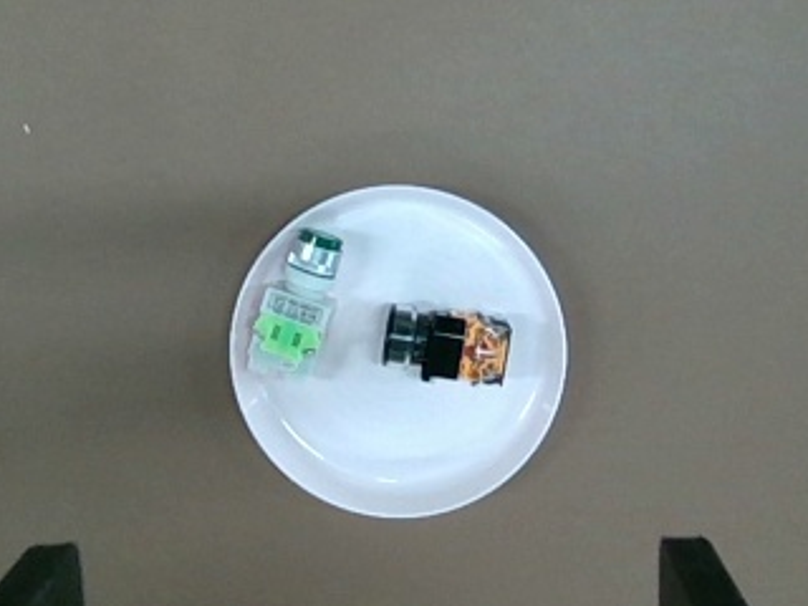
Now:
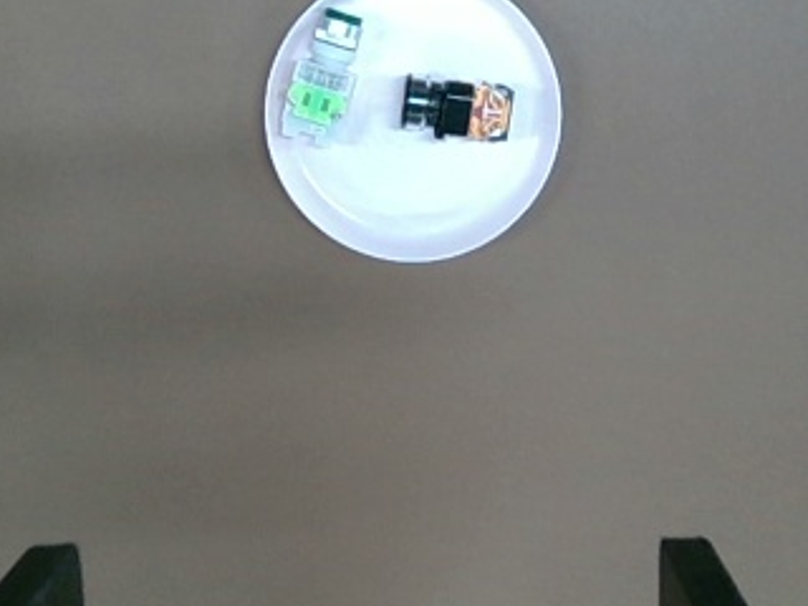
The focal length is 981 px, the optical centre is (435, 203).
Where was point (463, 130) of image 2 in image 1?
[452, 372]
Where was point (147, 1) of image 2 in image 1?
[107, 214]
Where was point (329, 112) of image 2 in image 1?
[301, 347]
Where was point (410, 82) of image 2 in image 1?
[394, 314]
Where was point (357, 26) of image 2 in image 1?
[335, 250]
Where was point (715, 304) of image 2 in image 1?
[747, 573]
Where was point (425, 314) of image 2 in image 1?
[408, 573]
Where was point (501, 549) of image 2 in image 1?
out of view
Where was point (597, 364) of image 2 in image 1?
out of view
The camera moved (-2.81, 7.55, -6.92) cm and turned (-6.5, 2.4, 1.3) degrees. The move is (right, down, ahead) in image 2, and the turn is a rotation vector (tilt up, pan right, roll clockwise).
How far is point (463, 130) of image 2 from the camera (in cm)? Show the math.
In image 1: (452, 372)
Lens distortion: small
Corrected for the turn = (452, 372) rotated by (6.5, -2.4, -1.3) degrees = (413, 259)
Disparity in y = 259 - 130 = 129 px
Pixels from centre = 259 - 203 = 56 px
Depth = (focal length * move down - pixels from centre * move ahead) / disparity = (981 * 7.55 - 56 * (-6.92)) / 129 = (7406.55 - (-387.52)) / 129 = 7794.07 / 129 = 60.4 cm
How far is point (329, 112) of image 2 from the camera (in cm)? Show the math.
In image 1: (301, 347)
Lens distortion: small
Corrected for the turn = (301, 347) rotated by (6.5, -2.4, -1.3) degrees = (262, 239)
Disparity in y = 239 - 112 = 127 px
Pixels from centre = 239 - 203 = 36 px
Depth = (focal length * move down - pixels from centre * move ahead) / disparity = (981 * 7.55 - 36 * (-6.92)) / 127 = (7406.55 - (-249.12)) / 127 = 7655.67 / 127 = 60.3 cm
